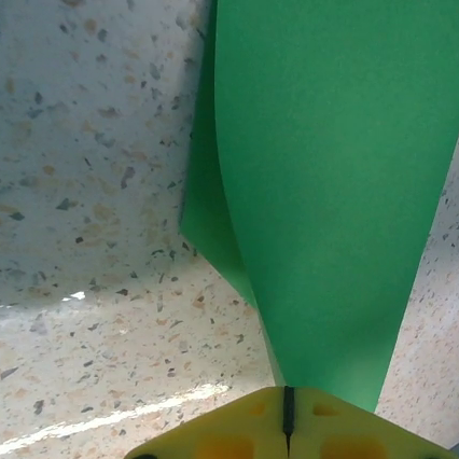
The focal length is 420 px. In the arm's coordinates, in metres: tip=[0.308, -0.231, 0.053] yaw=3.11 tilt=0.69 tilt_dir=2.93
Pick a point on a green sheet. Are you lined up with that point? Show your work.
Green sheet: pixel (332, 102)
Where the gripper would land if lowered straight down: (197, 311)
Error right in the picture ≈ 0.043 m
Error up in the picture ≈ 0.051 m
Picture right, in the arm's axes = (cos(yaw), sin(yaw)) = (cos(3.11), sin(3.11)) = (-1.000, 0.032)
Picture up, in the arm's axes = (-sin(yaw), cos(yaw)) = (-0.032, -1.000)
Move = error right * picture right + error up * picture up = 0.043 * (-1.000, 0.032) + 0.051 * (-0.032, -1.000) = (-0.045, -0.050) m
Goal = tip + move = (0.308, -0.231) + (-0.045, -0.050) = (0.263, -0.281) m
Length of the move = sqrt((-0.045)^2 + (-0.050)^2) = 0.067 m
Lined up (within 0.02 m)? 0.067 >= 0.02, so no
